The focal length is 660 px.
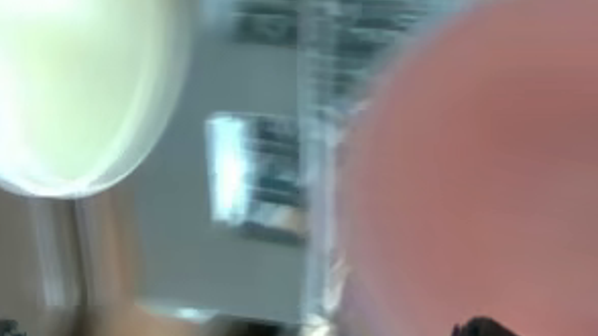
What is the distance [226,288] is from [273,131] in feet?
0.306

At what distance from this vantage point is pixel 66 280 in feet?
0.947

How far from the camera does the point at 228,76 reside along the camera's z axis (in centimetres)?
27.1

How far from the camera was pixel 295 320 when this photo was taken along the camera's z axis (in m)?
0.328

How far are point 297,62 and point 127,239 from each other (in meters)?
0.137

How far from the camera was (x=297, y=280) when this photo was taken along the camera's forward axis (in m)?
0.315

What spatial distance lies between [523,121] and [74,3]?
103mm

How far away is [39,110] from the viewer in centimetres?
13.8

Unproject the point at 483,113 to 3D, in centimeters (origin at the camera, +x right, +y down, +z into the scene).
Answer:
(4.0, -1.2, 15.0)

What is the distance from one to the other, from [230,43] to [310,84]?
1.43 inches

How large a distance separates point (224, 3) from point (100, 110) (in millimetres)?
114

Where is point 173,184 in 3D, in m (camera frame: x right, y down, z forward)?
(-0.059, 0.007, 0.307)

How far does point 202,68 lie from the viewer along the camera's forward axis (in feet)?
0.895

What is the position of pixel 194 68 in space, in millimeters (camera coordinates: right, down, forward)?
(-44, -42, 274)

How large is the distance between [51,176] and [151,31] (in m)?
0.049

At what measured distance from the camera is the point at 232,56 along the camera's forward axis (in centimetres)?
26.7

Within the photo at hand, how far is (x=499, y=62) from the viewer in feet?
0.491

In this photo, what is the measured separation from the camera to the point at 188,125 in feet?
0.946
